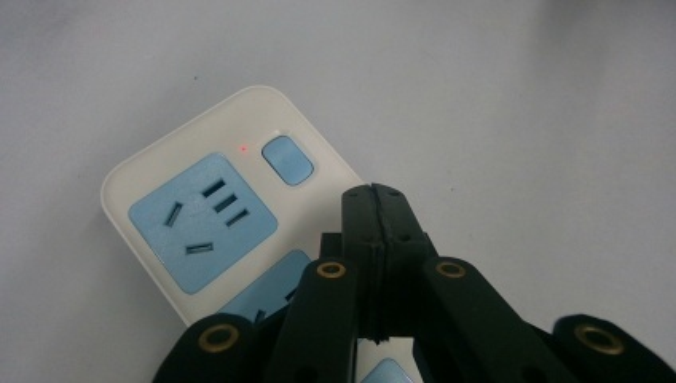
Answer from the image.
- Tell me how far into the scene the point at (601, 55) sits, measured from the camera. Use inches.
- 7.8 in
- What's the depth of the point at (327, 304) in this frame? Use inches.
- 2.4 in
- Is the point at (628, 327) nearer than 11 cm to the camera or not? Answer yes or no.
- no
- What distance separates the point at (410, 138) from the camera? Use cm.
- 16.2 cm
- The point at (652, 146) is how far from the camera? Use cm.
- 18.2 cm
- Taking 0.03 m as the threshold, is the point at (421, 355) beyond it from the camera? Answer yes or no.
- yes
